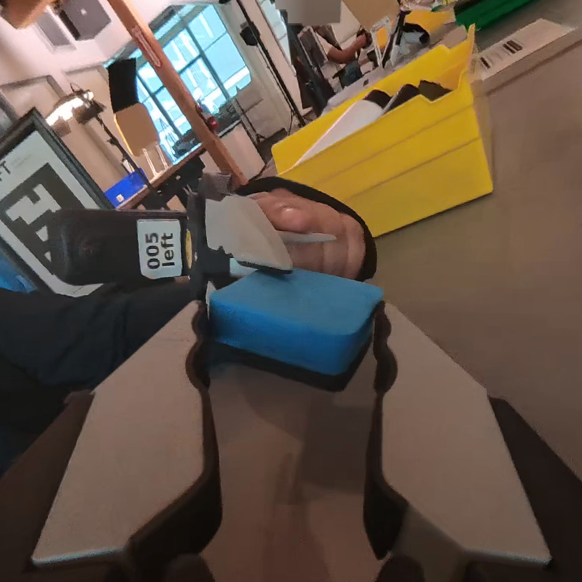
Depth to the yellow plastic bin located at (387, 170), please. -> 382 millimetres
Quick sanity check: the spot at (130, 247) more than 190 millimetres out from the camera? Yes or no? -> yes
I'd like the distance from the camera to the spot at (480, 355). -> 229 millimetres
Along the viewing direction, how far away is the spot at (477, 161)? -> 359 millimetres
